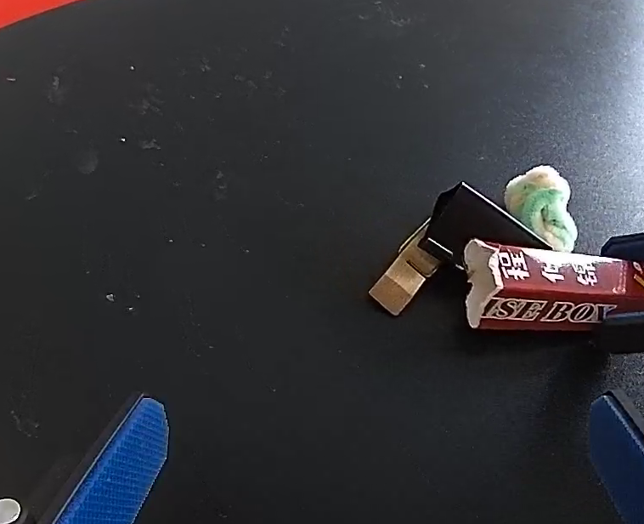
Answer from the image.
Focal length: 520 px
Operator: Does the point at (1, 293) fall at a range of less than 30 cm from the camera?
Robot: yes
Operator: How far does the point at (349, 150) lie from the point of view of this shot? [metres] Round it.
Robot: That's 0.21 m.
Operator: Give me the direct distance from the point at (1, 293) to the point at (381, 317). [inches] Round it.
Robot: ~5 in
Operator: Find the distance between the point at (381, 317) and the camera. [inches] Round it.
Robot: The point at (381, 317) sits about 7 in away.
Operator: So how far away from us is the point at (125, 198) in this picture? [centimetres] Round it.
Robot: The point at (125, 198) sits about 19 cm away.
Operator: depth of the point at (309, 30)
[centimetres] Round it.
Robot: Depth: 25 cm.
